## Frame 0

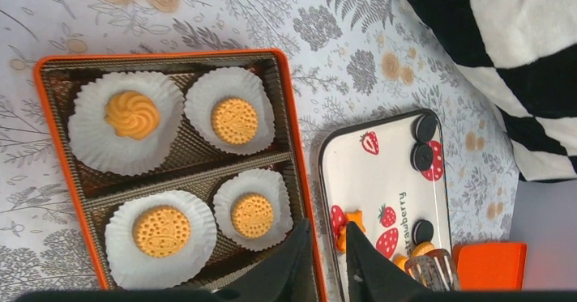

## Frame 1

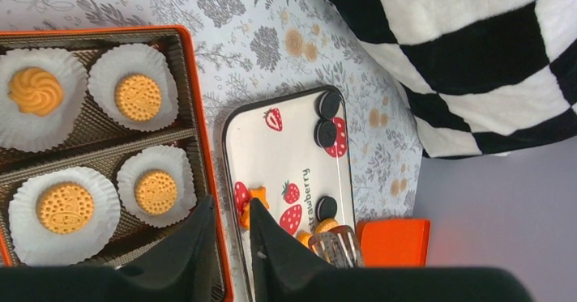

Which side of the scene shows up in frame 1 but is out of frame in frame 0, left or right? right
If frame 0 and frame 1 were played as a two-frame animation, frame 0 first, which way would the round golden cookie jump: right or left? left
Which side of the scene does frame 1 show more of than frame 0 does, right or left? right
